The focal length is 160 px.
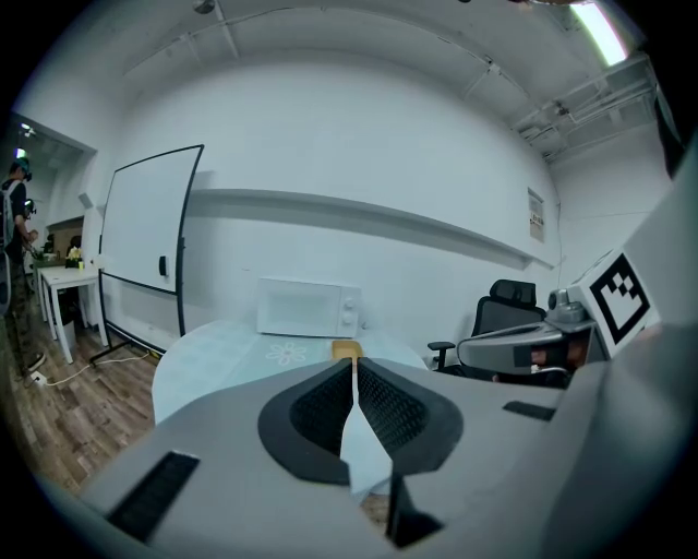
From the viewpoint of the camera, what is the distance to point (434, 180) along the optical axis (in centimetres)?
95.0

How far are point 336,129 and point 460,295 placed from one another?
1.538m

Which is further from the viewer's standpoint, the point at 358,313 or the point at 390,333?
the point at 390,333

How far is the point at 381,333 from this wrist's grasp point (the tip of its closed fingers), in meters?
0.825

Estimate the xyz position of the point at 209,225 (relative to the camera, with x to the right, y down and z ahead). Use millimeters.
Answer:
(-1001, -381, 930)

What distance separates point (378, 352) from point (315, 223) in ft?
2.778

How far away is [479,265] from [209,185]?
212.1 cm

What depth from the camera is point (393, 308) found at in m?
1.153

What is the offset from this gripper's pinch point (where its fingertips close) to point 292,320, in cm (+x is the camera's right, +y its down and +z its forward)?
(-25.9, 12.6, 56.8)

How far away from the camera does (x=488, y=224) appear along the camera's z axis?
3.429 ft

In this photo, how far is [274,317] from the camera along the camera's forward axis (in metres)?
0.658

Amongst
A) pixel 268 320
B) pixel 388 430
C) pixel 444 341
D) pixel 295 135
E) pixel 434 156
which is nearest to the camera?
pixel 388 430

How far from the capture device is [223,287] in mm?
984

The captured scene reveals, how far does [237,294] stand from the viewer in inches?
39.46

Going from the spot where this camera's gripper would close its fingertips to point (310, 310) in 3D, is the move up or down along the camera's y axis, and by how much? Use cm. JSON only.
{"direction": "down", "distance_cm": 8.3}

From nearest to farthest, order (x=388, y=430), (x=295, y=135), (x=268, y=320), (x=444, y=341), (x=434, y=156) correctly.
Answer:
(x=388, y=430), (x=268, y=320), (x=295, y=135), (x=434, y=156), (x=444, y=341)

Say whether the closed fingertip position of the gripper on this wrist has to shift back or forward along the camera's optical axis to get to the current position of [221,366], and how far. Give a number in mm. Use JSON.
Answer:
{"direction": "forward", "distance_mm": 288}

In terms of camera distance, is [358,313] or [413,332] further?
[413,332]

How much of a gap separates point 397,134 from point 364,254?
34.29 inches

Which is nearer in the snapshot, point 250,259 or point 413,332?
point 250,259

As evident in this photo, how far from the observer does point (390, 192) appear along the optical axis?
0.920 meters

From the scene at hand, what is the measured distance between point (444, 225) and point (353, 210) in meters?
0.647

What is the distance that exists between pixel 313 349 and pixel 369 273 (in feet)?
2.117

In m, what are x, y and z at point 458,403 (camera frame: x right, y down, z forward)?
(0.040, 0.047, 0.047)

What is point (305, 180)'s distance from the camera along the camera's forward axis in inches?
33.51

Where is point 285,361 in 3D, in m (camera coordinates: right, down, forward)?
(-0.224, 0.284, 0.507)

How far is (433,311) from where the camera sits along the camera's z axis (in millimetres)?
1202
